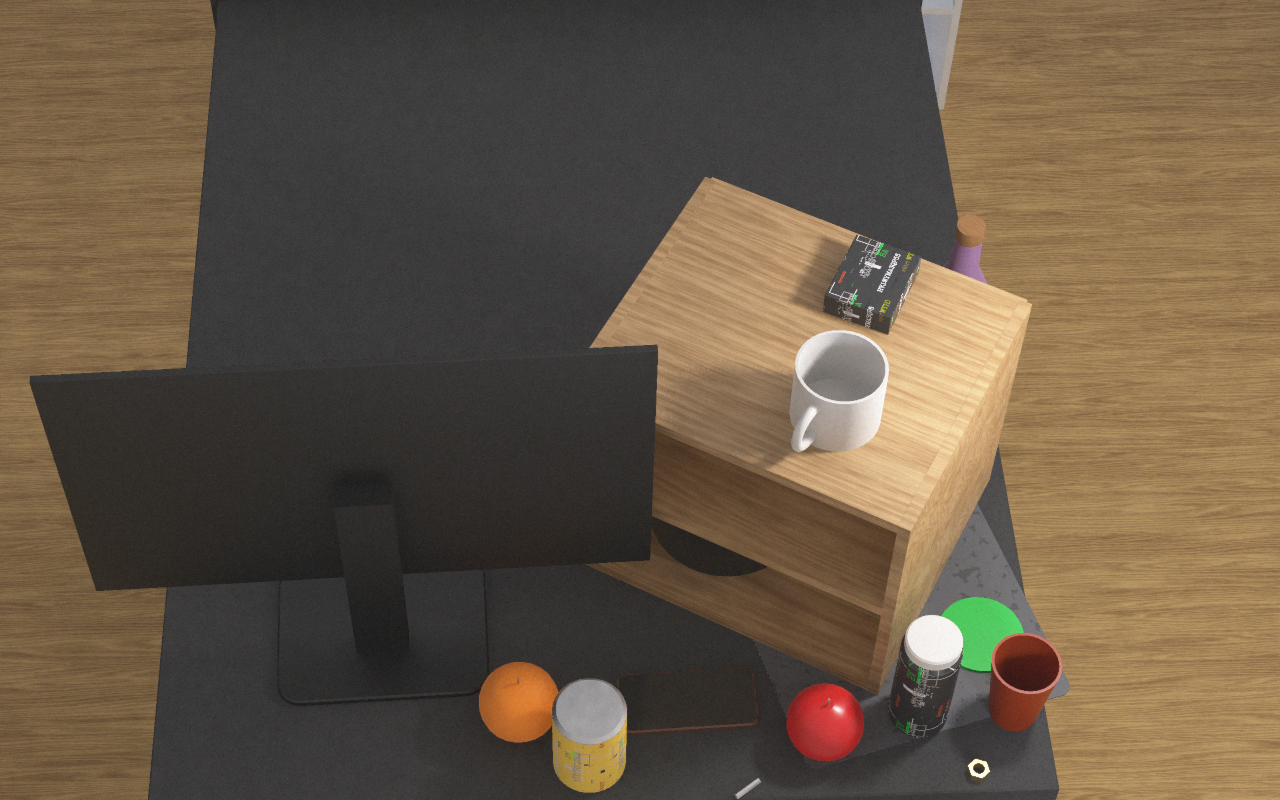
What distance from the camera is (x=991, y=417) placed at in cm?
236.0

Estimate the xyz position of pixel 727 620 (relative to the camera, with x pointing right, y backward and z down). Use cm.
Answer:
(9.3, -242.2, 23.3)

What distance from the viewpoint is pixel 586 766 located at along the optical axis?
2263 millimetres

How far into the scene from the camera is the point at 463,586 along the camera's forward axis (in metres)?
2.447

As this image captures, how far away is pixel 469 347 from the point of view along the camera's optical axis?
265.5 cm

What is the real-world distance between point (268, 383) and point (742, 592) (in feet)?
2.052

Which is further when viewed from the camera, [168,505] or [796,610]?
[796,610]

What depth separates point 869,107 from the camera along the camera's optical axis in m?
2.900

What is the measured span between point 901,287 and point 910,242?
0.492 metres

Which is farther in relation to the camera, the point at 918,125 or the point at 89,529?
the point at 918,125

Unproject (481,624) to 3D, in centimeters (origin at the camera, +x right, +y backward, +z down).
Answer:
(-16.7, -241.9, 23.7)

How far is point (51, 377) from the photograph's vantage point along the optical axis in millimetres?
2037

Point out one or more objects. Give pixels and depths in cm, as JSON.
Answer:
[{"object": "monitor", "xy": [361, 494], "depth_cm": 218.9}, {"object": "cup", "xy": [1022, 679], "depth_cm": 237.2}]

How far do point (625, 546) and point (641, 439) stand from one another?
184mm

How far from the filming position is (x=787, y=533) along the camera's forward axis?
2.313 m

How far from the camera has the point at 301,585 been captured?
2444 millimetres

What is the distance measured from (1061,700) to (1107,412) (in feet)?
1.805
